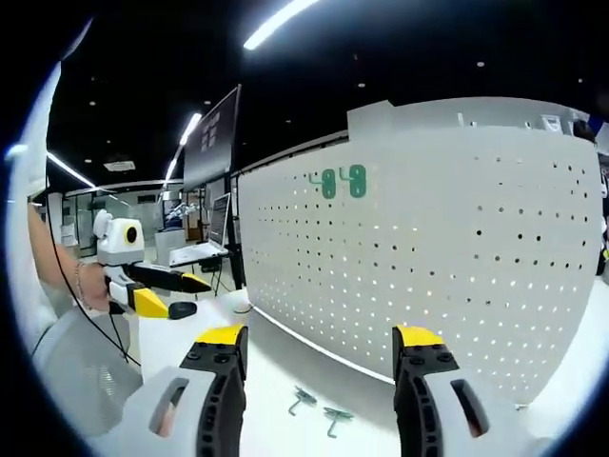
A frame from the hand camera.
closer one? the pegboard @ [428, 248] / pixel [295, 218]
the pegboard @ [428, 248]
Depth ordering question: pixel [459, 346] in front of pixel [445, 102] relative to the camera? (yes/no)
yes
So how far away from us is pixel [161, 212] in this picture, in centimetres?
426.3 centimeters
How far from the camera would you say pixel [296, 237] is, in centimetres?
36.3 centimeters
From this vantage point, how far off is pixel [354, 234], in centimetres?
27.6 centimeters
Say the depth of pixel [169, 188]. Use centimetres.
451.0 centimeters
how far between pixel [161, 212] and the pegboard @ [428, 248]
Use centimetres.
595.7 centimeters
